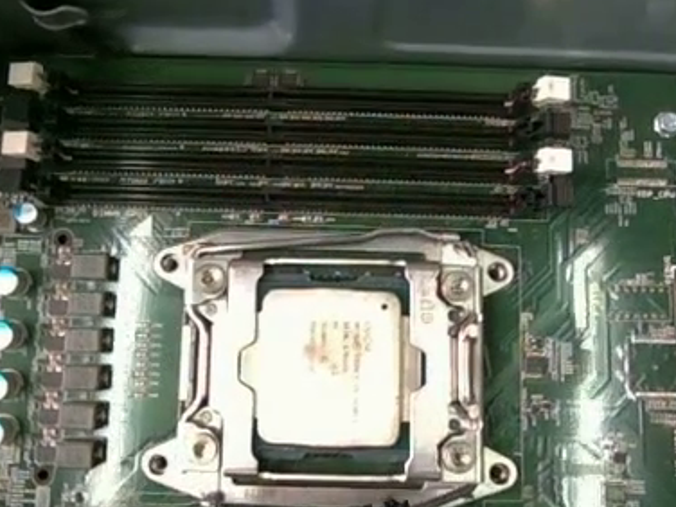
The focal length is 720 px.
**Question:** What's the depth to the silvery cpu cover at (x=329, y=367)?
**Answer:** Around 19.4 cm.

**Question:** Pixel (x=484, y=450) — depth?
**Answer:** Roughly 19.9 cm.

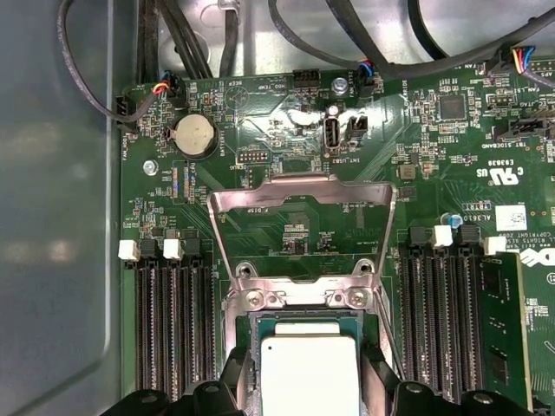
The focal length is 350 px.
**Question:** What's the depth to the round coin-cell battery at (x=192, y=133)?
**Answer:** Around 16.3 cm.

**Question:** Pixel (x=179, y=245) — depth?
**Answer:** Roughly 15.0 cm.

